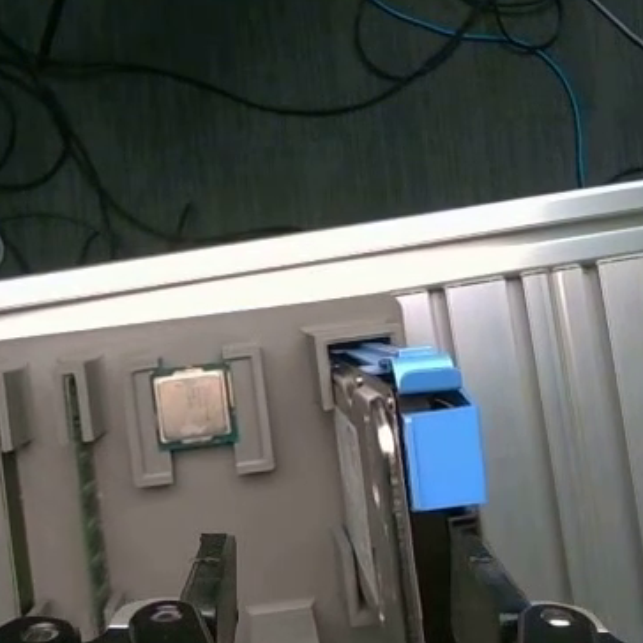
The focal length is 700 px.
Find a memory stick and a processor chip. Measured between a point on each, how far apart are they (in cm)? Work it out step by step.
Memory stick: at (89, 520), depth ≈ 30.8 cm
Processor chip: at (189, 407), depth ≈ 32.0 cm
Gap in the image plane ≈ 6.5 cm
Depth gap = 32.0 - 30.8 = 1.2 cm
Straight-line distance = √(gap in the image plane² + depth gap²) = √(6.5² + 1.2²) = 6.6 cm
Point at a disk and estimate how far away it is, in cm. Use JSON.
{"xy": [371, 474], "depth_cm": 20.7}
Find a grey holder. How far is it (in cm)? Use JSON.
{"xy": [276, 527], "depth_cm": 33.0}
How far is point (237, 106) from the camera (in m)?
1.138
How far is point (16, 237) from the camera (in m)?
1.127
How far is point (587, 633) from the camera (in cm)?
9.6
